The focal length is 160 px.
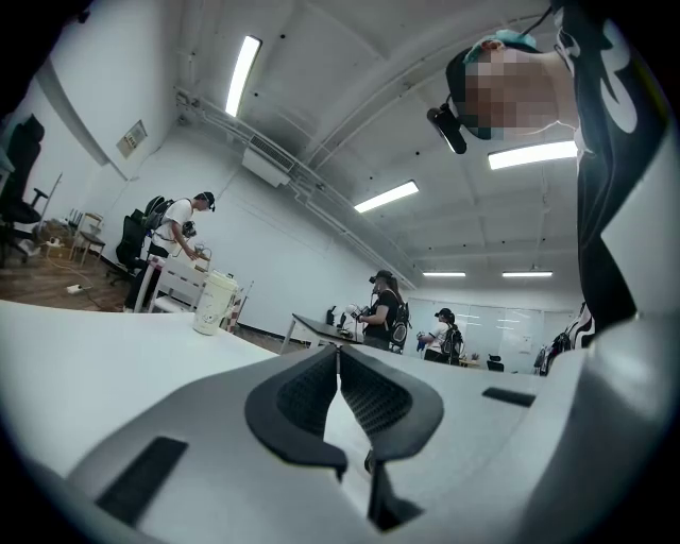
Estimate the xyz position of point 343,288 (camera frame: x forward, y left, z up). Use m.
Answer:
(4.063, -0.127, -0.505)

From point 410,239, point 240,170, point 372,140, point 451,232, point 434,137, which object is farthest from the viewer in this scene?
point 410,239

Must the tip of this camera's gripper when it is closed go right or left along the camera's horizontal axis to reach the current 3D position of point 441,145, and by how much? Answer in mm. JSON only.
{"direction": "right", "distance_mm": 1511}

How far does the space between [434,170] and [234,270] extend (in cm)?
392.2

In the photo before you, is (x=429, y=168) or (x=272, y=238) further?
(x=272, y=238)

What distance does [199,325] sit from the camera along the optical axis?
34.2 centimetres

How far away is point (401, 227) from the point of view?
13.325 ft

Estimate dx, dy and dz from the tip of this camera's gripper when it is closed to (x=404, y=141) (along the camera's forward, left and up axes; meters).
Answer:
(1.844, -0.995, 2.004)

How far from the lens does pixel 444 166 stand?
205.1 centimetres

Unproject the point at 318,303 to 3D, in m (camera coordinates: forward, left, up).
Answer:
(3.635, 0.478, -0.804)

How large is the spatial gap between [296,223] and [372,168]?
1.894m

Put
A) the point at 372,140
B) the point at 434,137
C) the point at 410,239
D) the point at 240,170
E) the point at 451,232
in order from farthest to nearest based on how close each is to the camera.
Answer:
the point at 410,239, the point at 451,232, the point at 240,170, the point at 372,140, the point at 434,137

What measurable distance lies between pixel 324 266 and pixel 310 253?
45.6 cm

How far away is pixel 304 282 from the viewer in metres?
3.431

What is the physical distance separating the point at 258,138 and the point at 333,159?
1.384 metres

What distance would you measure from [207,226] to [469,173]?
451.7 cm

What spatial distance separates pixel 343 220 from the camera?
3864 millimetres

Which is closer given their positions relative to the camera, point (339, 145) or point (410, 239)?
point (339, 145)

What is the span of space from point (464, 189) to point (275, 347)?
4.391 m

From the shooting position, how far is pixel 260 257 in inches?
113.27

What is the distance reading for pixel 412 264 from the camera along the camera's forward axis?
4331 mm

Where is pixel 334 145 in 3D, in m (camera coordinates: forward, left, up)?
(2.304, 0.078, 2.108)

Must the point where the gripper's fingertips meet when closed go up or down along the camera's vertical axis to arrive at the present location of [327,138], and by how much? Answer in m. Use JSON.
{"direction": "up", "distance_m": 2.019}

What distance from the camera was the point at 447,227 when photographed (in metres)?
3.354

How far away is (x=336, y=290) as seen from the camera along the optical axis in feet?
12.889

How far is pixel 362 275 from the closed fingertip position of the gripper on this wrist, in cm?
440.5

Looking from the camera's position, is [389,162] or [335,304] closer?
[389,162]
